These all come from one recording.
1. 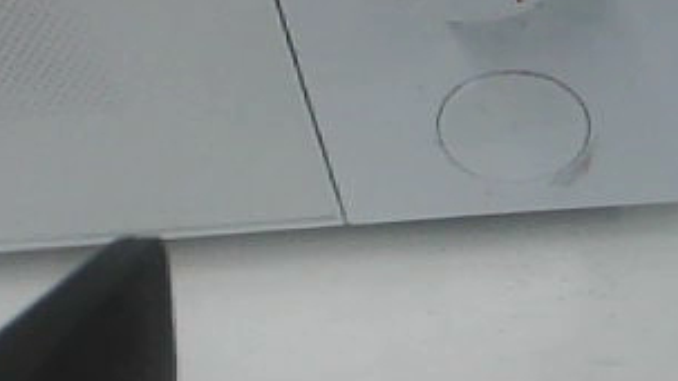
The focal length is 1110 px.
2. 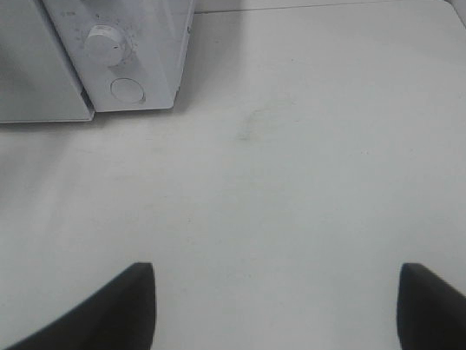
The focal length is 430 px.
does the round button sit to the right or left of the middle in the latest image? Left
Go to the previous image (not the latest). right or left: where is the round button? Right
